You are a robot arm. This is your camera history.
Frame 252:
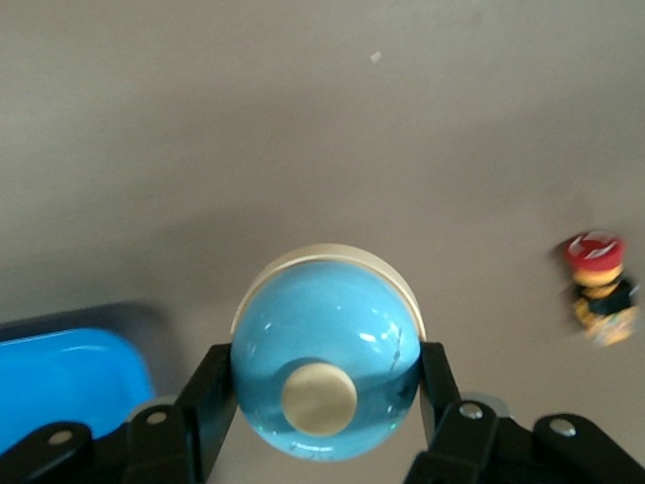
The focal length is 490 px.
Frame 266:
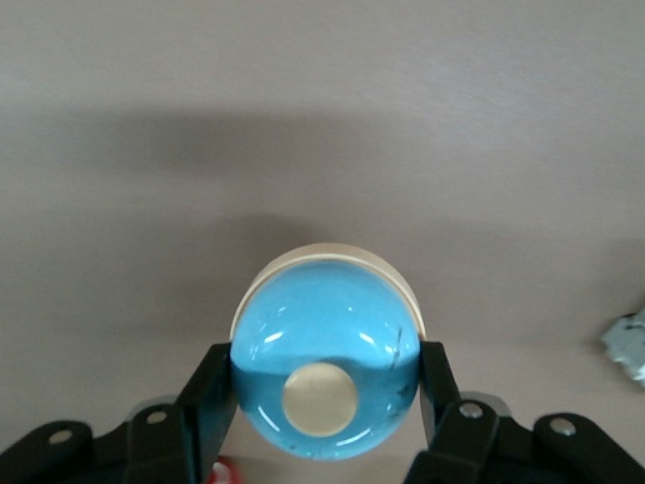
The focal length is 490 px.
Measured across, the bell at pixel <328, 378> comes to 5.3cm.
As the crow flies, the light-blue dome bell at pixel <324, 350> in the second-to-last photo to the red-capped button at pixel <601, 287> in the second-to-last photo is 28.4cm.
